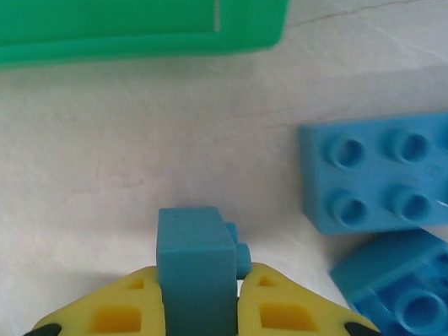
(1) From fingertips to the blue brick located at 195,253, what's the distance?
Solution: The blue brick located at 195,253 is 1.7 centimeters away.
